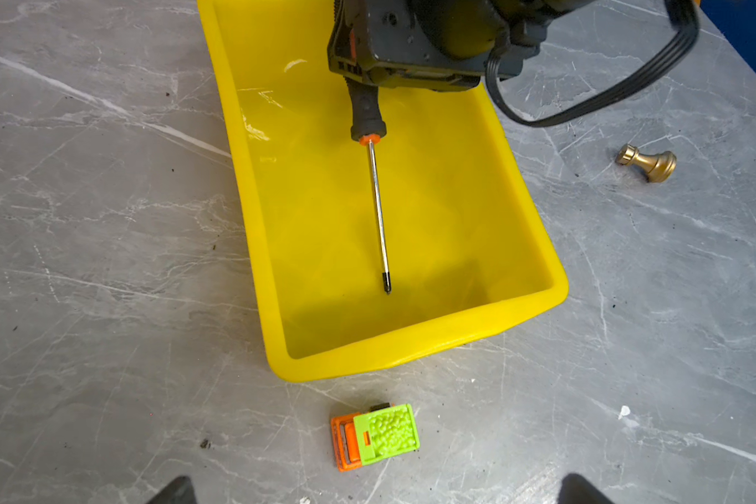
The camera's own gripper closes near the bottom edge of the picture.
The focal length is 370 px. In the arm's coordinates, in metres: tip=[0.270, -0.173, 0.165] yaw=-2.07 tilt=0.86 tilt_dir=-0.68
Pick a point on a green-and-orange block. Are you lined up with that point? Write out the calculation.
Green-and-orange block: at (377, 436)
Where the gripper would land if lowered vertically: (328, 465)
Error right in the image ≈ 0.025 m
Error up in the image ≈ 0.016 m
Image right, in the arm's axes = (cos(yaw), sin(yaw)) = (cos(-2.07), sin(-2.07)) = (-0.479, -0.878)
Image up, in the arm's axes = (-sin(yaw), cos(yaw)) = (0.878, -0.479)
Move = error right × image right + error up × image up = 0.025 × (-0.479, -0.878) + 0.016 × (0.878, -0.479) = (0.002, -0.030) m
New position = tip + move = (0.270, -0.173) + (0.002, -0.030) = (0.272, -0.203) m
Length of the move = √(0.002² + (-0.030)²) = 0.030 m
Lined up (within 0.02 m)? 0.030 ≥ 0.02, so no
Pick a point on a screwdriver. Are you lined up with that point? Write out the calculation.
Screwdriver: at (377, 205)
Where the gripper would land if lowered vertically: (328, 465)
Error right in the image ≈ 0.025 m
Error up in the image ≈ 0.162 m
Image right, in the arm's axes = (cos(yaw), sin(yaw)) = (cos(-2.07), sin(-2.07)) = (-0.479, -0.878)
Image up, in the arm's axes = (-sin(yaw), cos(yaw)) = (0.878, -0.479)
Move = error right × image right + error up × image up = 0.025 × (-0.479, -0.878) + 0.162 × (0.878, -0.479) = (0.130, -0.100) m
New position = tip + move = (0.270, -0.173) + (0.130, -0.100) = (0.400, -0.273) m
Length of the move = √(0.130² + (-0.100)²) = 0.164 m
Lined up (within 0.02 m)? 0.164 ≥ 0.02, so no
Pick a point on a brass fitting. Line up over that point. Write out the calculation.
Brass fitting: at (647, 161)
Where the gripper would land if lowered vertically: (328, 465)
Error right in the image ≈ 0.299 m
Error up in the image ≈ 0.252 m
Image right, in the arm's axes = (cos(yaw), sin(yaw)) = (cos(-2.07), sin(-2.07)) = (-0.479, -0.878)
Image up, in the arm's axes = (-sin(yaw), cos(yaw)) = (0.878, -0.479)
Move = error right × image right + error up × image up = 0.299 × (-0.479, -0.878) + 0.252 × (0.878, -0.479) = (0.078, -0.383) m
New position = tip + move = (0.270, -0.173) + (0.078, -0.383) = (0.348, -0.556) m
Length of the move = √(0.078² + (-0.383)²) = 0.391 m
Lined up to begin with (within 0.02 m)? 0.391 ≥ 0.02, so no
